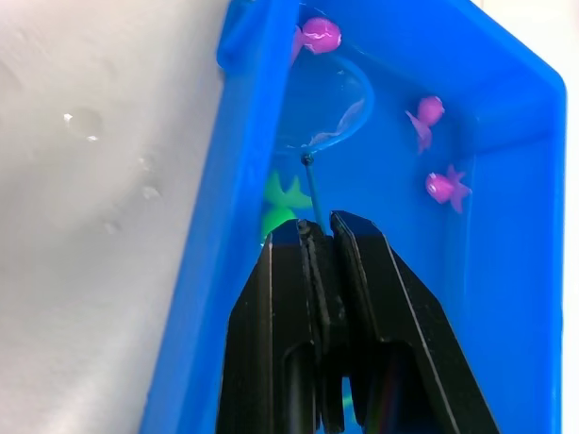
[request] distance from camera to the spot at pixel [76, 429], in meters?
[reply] About 0.145 m.
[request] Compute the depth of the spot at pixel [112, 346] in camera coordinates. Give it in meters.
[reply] About 0.155 m.
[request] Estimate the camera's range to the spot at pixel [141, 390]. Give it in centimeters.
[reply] About 15.5 cm.
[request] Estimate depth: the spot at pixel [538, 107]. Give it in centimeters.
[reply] About 23.1 cm.
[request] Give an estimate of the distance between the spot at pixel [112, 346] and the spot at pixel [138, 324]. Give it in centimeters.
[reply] About 1.3 cm.
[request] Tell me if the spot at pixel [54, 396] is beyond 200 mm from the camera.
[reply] No.
